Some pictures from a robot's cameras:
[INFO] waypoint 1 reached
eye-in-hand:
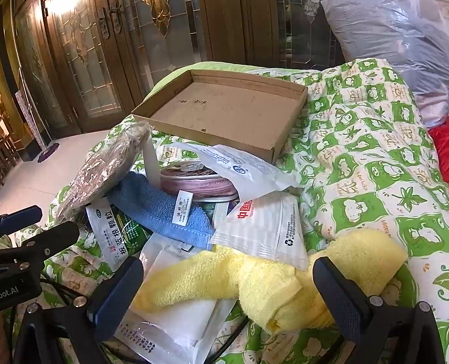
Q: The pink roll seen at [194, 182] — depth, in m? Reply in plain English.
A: The pink roll seen at [194, 182] appears at a camera distance of 0.208 m.
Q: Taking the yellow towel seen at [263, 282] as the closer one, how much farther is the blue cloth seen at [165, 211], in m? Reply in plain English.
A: Taking the yellow towel seen at [263, 282] as the reference, the blue cloth seen at [165, 211] is farther away by 0.089 m.
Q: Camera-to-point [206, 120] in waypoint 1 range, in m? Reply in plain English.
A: The z-distance from the camera to point [206, 120] in waypoint 1 is 0.363 m.
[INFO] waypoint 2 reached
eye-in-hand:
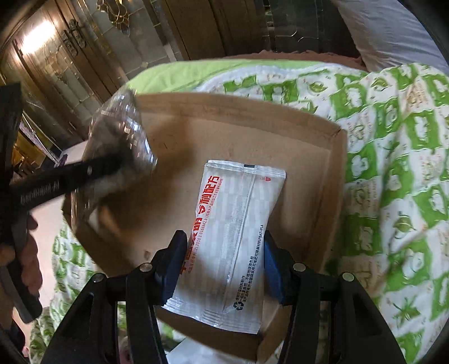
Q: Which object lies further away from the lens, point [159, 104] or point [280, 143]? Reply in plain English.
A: Comparing how far point [159, 104] and point [280, 143] are from the camera, the farther is point [159, 104].
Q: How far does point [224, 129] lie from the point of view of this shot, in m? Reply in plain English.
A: Measured from the camera, point [224, 129] is 0.149 m away.
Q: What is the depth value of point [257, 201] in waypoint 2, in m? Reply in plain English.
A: The estimated depth of point [257, 201] in waypoint 2 from the camera is 0.113 m.
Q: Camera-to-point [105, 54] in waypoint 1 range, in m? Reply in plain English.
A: The estimated depth of point [105, 54] in waypoint 1 from the camera is 1.063 m.
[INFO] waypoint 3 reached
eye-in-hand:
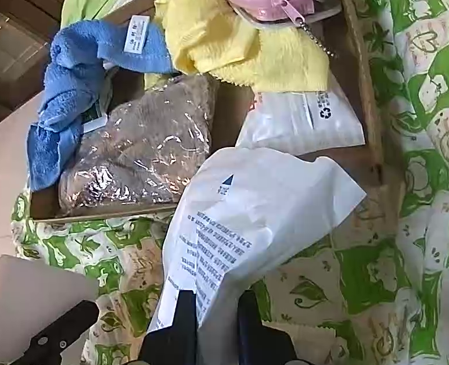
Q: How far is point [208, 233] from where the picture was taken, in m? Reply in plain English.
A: The distance between the lens and point [208, 233] is 0.116 m.
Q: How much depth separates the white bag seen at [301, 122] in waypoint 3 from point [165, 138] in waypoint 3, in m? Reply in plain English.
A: From the camera, point [165, 138] in waypoint 3 is more distant than the white bag seen at [301, 122] in waypoint 3 by 0.061 m.
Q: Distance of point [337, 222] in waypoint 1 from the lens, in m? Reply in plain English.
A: Point [337, 222] in waypoint 1 lies at roughly 0.140 m from the camera.
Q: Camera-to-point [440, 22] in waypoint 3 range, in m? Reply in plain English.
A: The camera is separated from point [440, 22] in waypoint 3 by 0.165 m.
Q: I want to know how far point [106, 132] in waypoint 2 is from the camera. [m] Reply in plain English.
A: The distance from the camera to point [106, 132] in waypoint 2 is 0.118 m.
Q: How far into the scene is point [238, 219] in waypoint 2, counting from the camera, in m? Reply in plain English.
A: From the lens, point [238, 219] in waypoint 2 is about 0.107 m away.
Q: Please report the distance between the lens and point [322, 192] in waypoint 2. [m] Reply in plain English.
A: In camera coordinates, point [322, 192] in waypoint 2 has a depth of 0.116 m.
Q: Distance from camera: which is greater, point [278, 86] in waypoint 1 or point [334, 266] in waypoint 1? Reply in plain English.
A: Given point [278, 86] in waypoint 1 and point [334, 266] in waypoint 1, the farther one from the lens is point [278, 86] in waypoint 1.
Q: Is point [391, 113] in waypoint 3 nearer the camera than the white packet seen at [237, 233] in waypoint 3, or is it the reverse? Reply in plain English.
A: Depth-wise, of point [391, 113] in waypoint 3 and the white packet seen at [237, 233] in waypoint 3, the nearer is the white packet seen at [237, 233] in waypoint 3.
